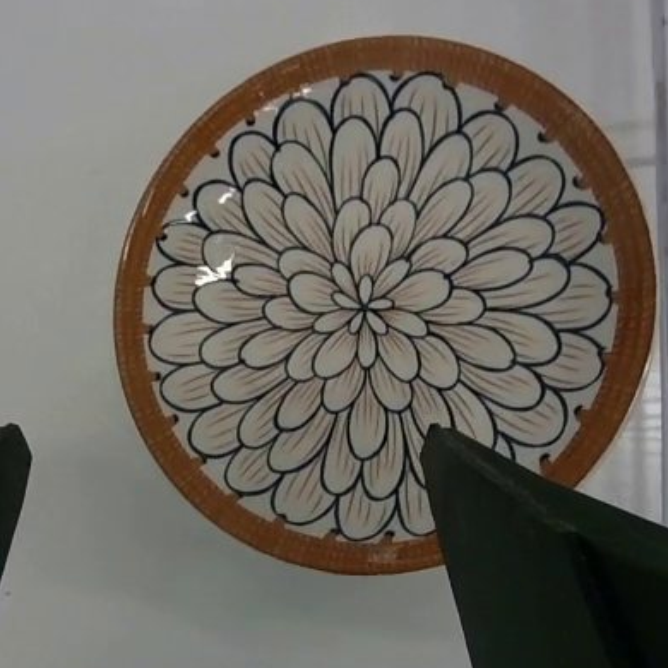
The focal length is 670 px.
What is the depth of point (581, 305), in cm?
24.1
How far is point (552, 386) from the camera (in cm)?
24.3
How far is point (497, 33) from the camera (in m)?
0.279
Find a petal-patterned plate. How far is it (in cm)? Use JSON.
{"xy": [391, 244], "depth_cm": 27.8}
